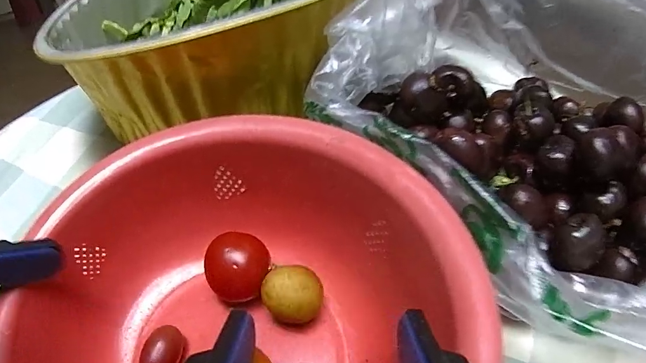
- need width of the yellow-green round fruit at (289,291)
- Best guess: 2.6 centimeters.
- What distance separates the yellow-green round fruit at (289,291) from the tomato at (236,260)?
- Roughly 2.8 centimeters.
